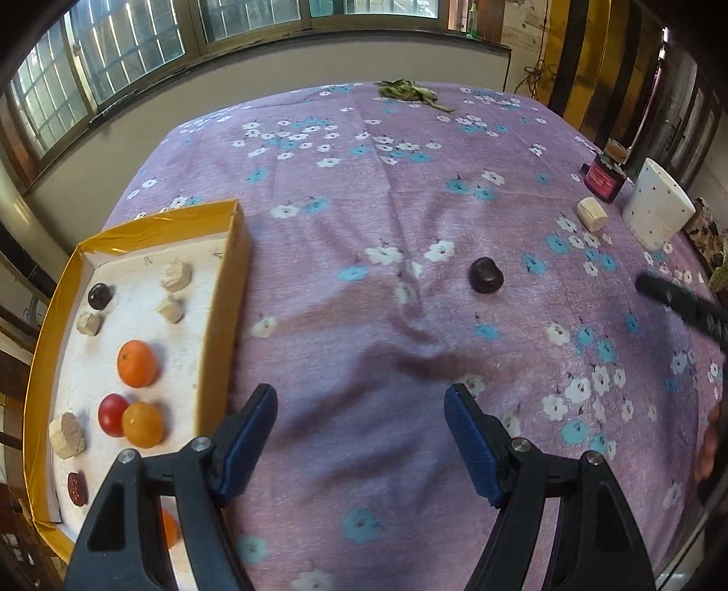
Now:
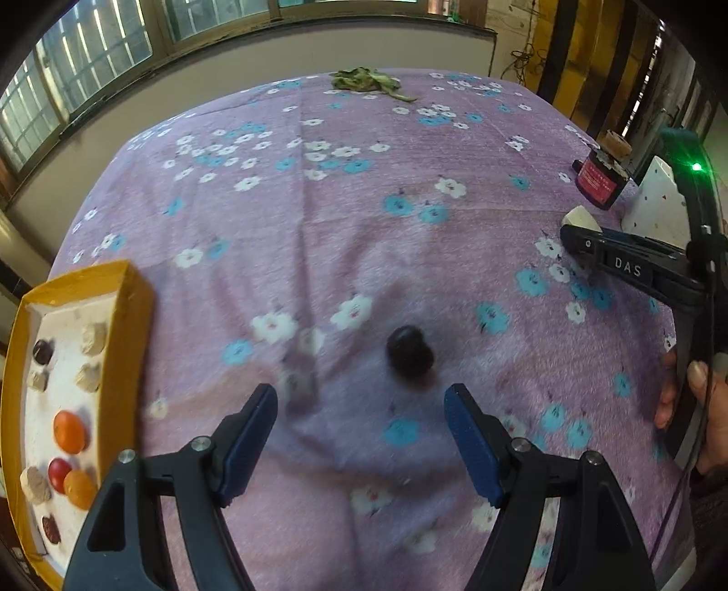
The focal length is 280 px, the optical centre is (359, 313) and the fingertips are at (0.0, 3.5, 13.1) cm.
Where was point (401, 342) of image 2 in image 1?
[481, 266]
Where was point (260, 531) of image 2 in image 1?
[374, 429]
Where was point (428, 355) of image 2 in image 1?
[501, 278]
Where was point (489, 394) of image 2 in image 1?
[540, 311]
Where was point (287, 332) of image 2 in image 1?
[398, 258]
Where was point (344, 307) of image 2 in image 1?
[433, 248]
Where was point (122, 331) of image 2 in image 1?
[232, 257]
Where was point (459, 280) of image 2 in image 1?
[508, 238]
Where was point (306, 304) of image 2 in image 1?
[404, 245]
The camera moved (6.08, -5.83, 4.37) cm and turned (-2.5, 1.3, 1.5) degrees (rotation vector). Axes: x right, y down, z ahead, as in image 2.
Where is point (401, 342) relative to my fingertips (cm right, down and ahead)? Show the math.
Same point in image 1: (481, 266)
Lens distortion: small
Corrected for the turn = (481, 266) rotated by (2.5, -1.3, -1.5) degrees = (473, 251)
Shift in y = 251 - 342 = -91 px
Pixels from centre = 251 - 313 = -62 px
Depth = (focal length * move down - pixels from centre * move ahead) / shift = (280 * (-5.83) - (-62) * 4.37) / (-91) = (-1632.4 - (-270.94)) / (-91) = -1361.46 / (-91) = 15.0 cm
Right of the camera = (x - centre x) * depth / focal length = (401 - 359) * 15.0 / 280 = 2.2 cm
Down from the camera = (y - centre y) * depth / focal length = (342 - 313) * 15.0 / 280 = 1.6 cm
Offset = (right, down, depth) - fingertips = (2.2, 1.6, 15.0) - (0.0, 3.5, 13.1) = (2.2, -1.9, 1.9) cm
If I closed now, would that point be between the fingertips? no
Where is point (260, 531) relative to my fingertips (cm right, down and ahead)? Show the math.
Same point in image 1: (374, 429)
Lens distortion: too large to triangulate
Depth by eye ≈ 11.1 cm
Right of the camera ≈ -5.4 cm
Down from the camera ≈ 11.9 cm
Offset = (right, down, depth) - fingertips = (-5.4, 11.9, 11.1) - (0.0, 3.5, 13.1) = (-5.4, 8.4, -2.0) cm
If I closed now, would that point be between the fingertips? no
